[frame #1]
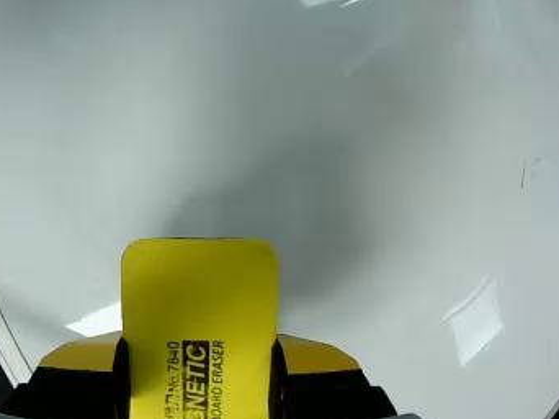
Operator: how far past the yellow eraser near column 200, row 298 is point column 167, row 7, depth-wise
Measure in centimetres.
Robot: 5.9
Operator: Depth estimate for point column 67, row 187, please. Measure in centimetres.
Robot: 14.1
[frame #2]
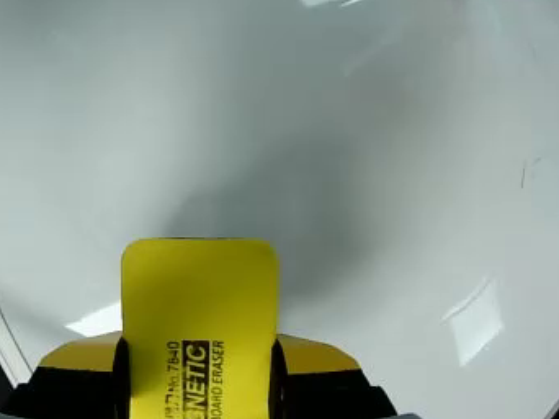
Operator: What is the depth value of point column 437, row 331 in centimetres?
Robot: 18.6
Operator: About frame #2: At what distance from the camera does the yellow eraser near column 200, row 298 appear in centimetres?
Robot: 9.6
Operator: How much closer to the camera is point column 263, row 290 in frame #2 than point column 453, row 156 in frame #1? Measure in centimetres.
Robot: 9.1
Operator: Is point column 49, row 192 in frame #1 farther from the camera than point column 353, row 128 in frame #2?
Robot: nope
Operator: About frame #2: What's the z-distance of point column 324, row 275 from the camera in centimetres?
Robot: 16.9
